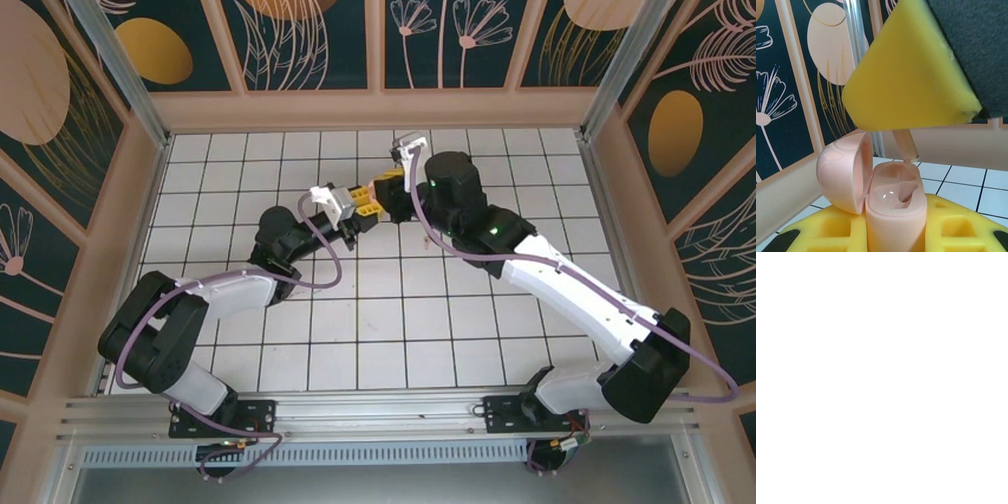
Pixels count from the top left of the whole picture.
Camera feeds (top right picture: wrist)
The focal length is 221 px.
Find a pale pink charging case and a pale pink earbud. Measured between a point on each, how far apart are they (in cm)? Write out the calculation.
Pale pink charging case: at (897, 219), depth ≈ 6.1 cm
Pale pink earbud: at (905, 145), depth ≈ 7.9 cm
Offset in the image plane ≈ 1.9 cm
Depth offset = 7.9 - 6.1 = 1.8 cm
Distance = √(offset in the image plane² + depth offset²) = √(1.9² + 1.8²) = 2.6 cm
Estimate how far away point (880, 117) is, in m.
0.064
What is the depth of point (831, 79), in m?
0.684
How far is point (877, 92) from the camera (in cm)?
6.1
